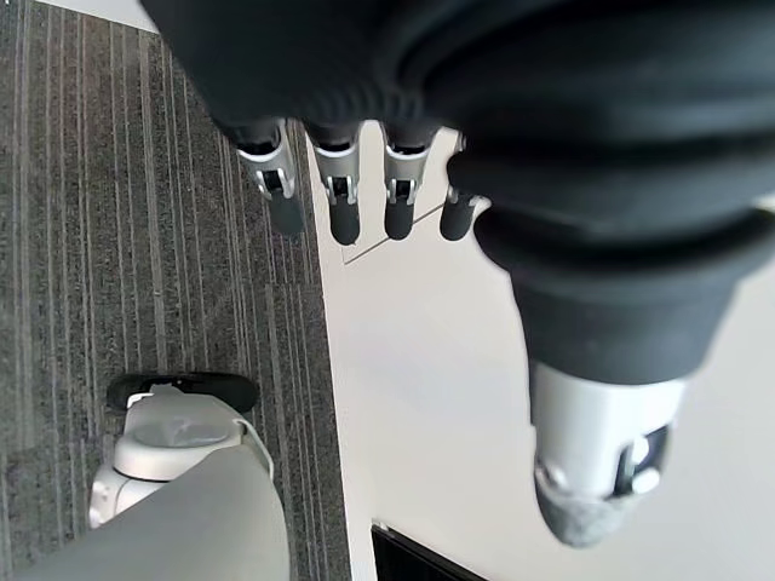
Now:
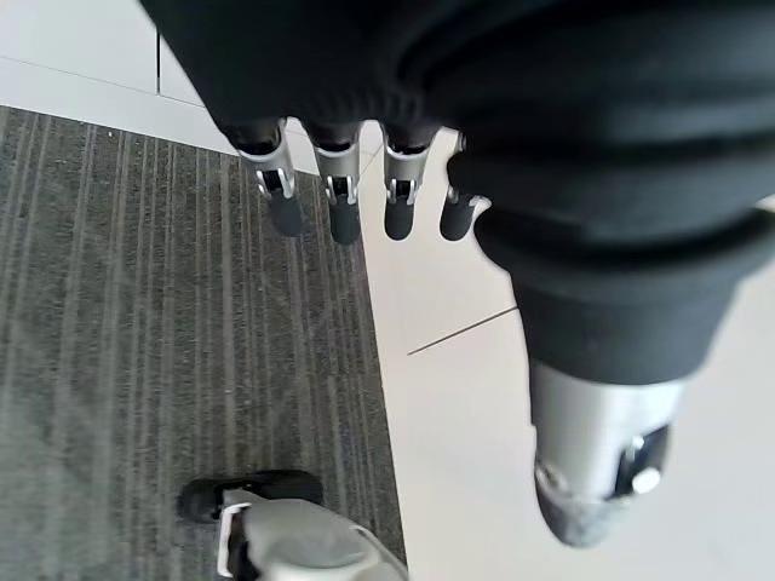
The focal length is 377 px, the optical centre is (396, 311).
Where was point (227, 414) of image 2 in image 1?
[156, 315]
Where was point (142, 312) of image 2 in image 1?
[55, 207]
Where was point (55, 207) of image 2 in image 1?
out of view
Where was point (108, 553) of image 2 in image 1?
[37, 439]
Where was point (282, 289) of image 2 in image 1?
[214, 191]
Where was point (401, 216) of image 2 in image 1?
on the gripper
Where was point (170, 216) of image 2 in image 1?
[81, 100]
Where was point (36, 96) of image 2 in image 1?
out of view
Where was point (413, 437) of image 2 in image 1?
[348, 343]
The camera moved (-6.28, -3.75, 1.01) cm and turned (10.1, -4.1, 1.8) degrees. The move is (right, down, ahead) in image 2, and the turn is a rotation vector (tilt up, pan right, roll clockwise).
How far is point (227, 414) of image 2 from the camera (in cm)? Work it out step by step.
Match in image 1: (156, 315)
Lens distortion: small
Corrected for the turn = (156, 315) rotated by (-10.1, 4.1, -1.8) degrees = (190, 388)
Disparity in x = 190 - 227 = -37 px
Pixels from centre = 190 - 396 = -206 px
Depth = (focal length * move right - pixels from centre * move ahead) / disparity = (377 * (-6.28) - (-206) * 1.01) / (-37) = (-2367.56 - (-208.06)) / (-37) = -2159.5 / (-37) = 58.4 cm
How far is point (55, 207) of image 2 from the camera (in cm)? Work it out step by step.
Match in image 1: out of view, so can't triangulate
Estimated depth ≈ 57.2 cm
